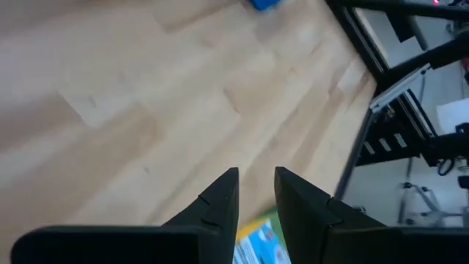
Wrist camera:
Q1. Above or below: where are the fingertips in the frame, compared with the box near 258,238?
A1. above

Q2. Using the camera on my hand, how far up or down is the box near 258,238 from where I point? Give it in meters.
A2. 0.125 down

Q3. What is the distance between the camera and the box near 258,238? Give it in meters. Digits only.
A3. 0.239

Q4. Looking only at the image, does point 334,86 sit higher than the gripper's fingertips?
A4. yes

